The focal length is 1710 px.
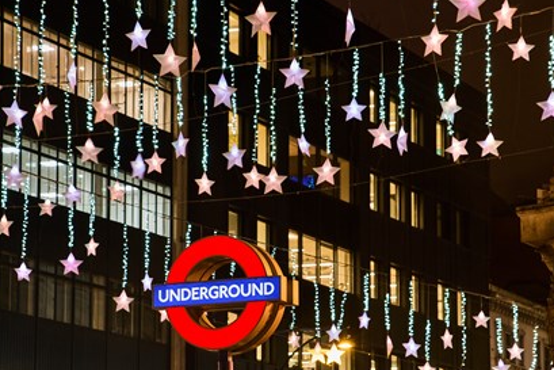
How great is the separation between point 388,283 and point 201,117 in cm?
1558

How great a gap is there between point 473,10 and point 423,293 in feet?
168

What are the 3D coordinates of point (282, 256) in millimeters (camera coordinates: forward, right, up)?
(64221, 203, -2696)

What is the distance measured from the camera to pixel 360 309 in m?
69.6

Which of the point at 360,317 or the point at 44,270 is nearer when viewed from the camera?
the point at 44,270

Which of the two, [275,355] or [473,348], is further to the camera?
[473,348]

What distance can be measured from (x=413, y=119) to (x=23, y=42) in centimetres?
2804

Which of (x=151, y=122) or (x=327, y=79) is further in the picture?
(x=327, y=79)

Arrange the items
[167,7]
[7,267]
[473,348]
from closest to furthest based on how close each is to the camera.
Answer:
[7,267] < [167,7] < [473,348]

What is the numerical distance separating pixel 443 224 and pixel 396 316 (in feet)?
24.4

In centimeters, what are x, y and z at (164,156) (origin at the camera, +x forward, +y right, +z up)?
(5816, -382, 97)

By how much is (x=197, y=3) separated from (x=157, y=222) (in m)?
8.23

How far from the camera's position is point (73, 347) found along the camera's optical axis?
5270 centimetres

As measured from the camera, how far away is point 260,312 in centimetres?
1661

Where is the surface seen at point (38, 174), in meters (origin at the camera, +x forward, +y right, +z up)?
(51.70, -7.21, 0.33)

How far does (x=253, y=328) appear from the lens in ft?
54.4

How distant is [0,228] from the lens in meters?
46.0

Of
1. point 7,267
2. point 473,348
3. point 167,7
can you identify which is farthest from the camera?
point 473,348

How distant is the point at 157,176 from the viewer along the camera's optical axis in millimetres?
57839

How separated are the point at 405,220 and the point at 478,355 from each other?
339 inches

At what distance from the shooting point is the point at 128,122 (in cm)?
5617

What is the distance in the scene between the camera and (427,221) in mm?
76384

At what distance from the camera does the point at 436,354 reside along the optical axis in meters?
75.0
